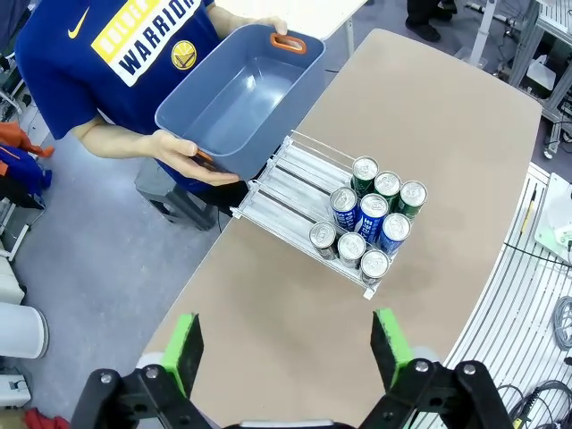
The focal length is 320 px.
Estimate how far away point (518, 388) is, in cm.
61.8
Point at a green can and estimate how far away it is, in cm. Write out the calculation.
Position in the image: (364, 169)
Endpoints: (352, 176), (375, 178)
Size in pixels = √((375 − 352)² + (178 − 176)²) = 23 px
Real size ≈ 4.3 cm
Distance = focal length × real size / size in pixels = 320 × 4.3 / 23 = 59.8 cm
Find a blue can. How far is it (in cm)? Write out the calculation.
Position in the image: (342, 198)
Endpoints: (334, 211), (358, 207)
Size in pixels = √((358 − 334)² + (211 − 207)²) = 24 px
Real size ≈ 4.5 cm
Distance = focal length × real size / size in pixels = 320 × 4.5 / 24 = 60.0 cm
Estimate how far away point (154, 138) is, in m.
0.48
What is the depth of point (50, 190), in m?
2.15
